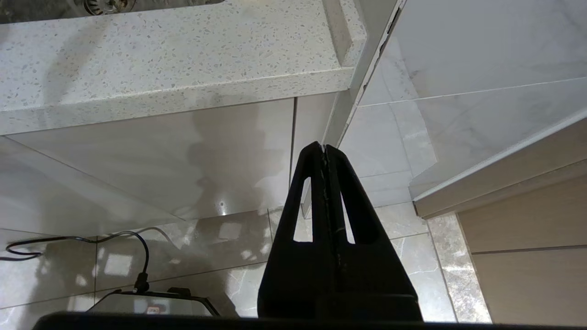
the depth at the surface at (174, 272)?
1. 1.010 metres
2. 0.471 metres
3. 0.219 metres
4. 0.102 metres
1
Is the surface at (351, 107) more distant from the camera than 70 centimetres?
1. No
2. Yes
1
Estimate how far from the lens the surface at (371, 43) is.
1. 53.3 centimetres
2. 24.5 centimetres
2
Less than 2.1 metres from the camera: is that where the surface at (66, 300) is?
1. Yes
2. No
1
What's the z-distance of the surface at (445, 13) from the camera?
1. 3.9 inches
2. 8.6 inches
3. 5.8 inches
2
